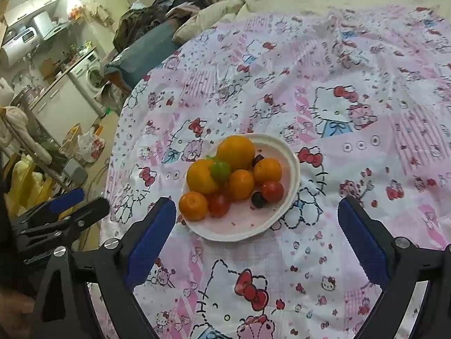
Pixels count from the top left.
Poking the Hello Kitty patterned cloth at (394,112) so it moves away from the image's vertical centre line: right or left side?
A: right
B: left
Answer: B
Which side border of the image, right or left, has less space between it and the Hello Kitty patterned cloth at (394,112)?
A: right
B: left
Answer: A
